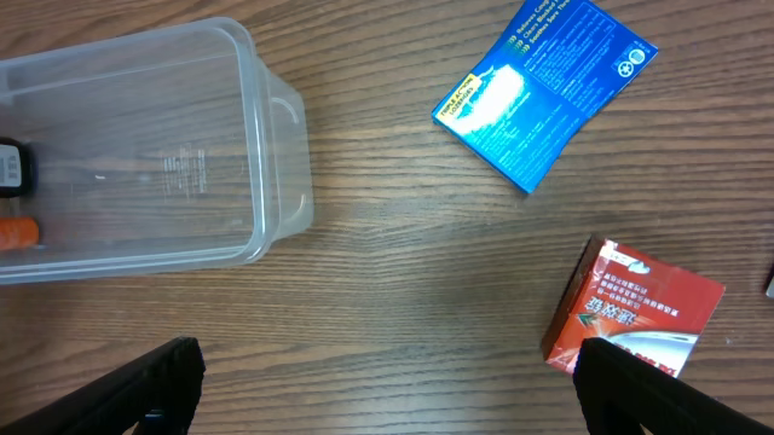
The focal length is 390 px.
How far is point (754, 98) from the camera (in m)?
0.242
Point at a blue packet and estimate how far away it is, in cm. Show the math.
Pixel: (565, 58)
Edges: (495, 42), (588, 120)
Size in pixels = √((588 − 495)² + (120 − 42)²) = 121 px
True size ≈ 7.3 cm
Depth = focal length × true size / size in pixels = 390 × 7.3 / 121 = 23.5 cm
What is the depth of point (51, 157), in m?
0.351
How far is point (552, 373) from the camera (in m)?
0.272
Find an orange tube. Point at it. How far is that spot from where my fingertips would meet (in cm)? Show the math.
Where the fingertips would meet: at (382, 359), depth ≈ 9.5 cm
Orange tube: at (19, 231), depth ≈ 33.7 cm
Ahead = object depth − fingertip depth = 33.7 − 9.5 = 24.2 cm
Right of the fingertips ≈ -31.5 cm
Down from the fingertips ≈ -2.1 cm
Distance = √(ahead² + right² + down²) = √(24.2² + (-31.5)² + (-2.1)²) = 39.8 cm
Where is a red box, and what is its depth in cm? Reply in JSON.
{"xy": [637, 302], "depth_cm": 22.8}
